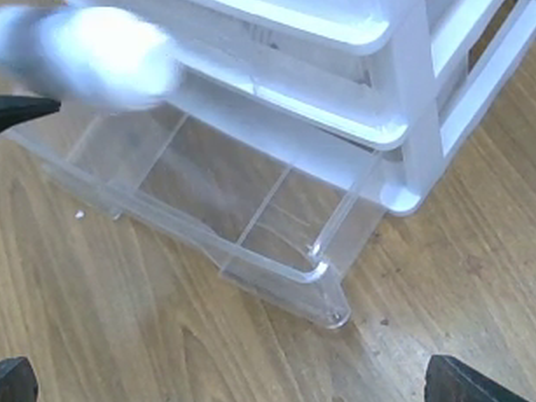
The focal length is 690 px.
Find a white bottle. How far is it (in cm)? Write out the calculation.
Pixel: (100, 56)
Edge pixels: (79, 98), (81, 9)
Size in pixels = √((81 - 79)² + (98 - 9)²) = 89 px
Actual size ≈ 3.5 cm
Depth = focal length × actual size / size in pixels = 690 × 3.5 / 89 = 27.1 cm
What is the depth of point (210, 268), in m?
0.391
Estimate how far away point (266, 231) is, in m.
0.389
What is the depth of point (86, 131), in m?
0.459
